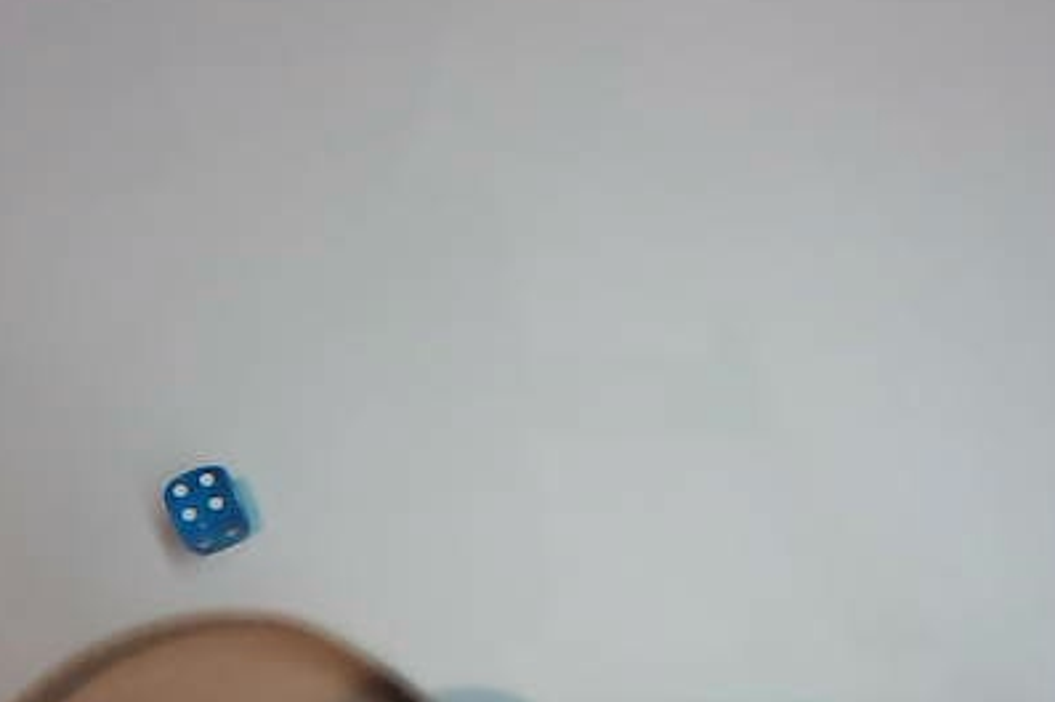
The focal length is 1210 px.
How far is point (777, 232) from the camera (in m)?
0.234
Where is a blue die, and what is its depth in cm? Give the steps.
Location: (203, 501)
Edges: (190, 472), (221, 549)
Size in the image = √((221 - 190)² + (549 - 472)²) = 83 px
Actual size ≈ 1.4 cm
Distance = focal length × actual size / size in the image = 1210 × 1.4 / 83 = 20.4 cm
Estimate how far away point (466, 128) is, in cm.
24.6
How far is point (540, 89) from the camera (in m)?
0.249
